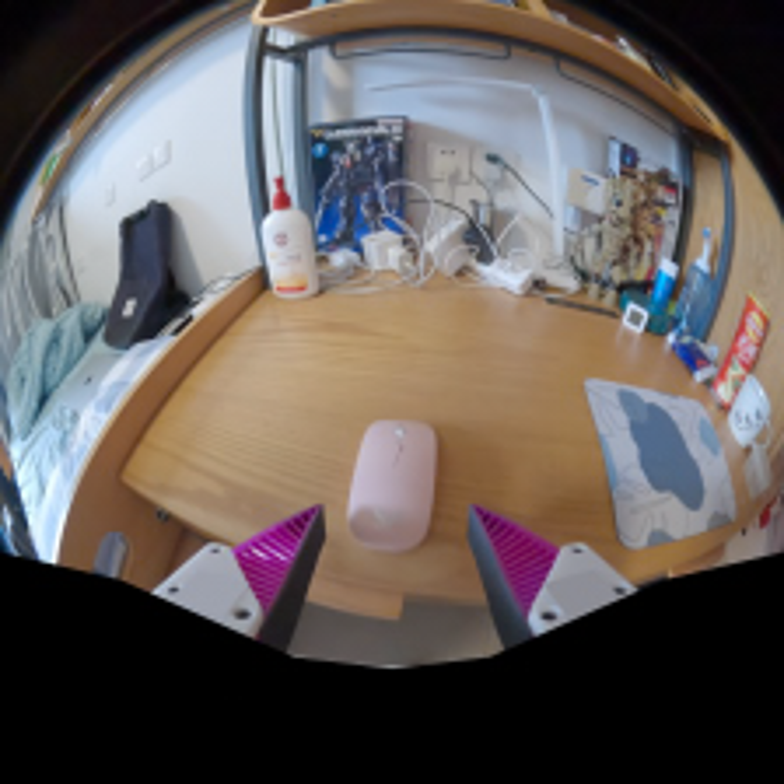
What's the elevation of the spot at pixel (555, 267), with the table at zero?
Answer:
27 mm
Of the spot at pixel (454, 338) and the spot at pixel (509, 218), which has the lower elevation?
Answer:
the spot at pixel (454, 338)
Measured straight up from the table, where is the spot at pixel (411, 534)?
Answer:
15 mm
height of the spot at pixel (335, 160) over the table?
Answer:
217 mm
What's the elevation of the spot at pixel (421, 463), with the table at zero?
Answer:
22 mm
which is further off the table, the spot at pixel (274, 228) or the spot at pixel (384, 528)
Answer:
the spot at pixel (274, 228)
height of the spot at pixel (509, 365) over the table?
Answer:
0 mm
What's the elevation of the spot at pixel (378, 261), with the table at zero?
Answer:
21 mm
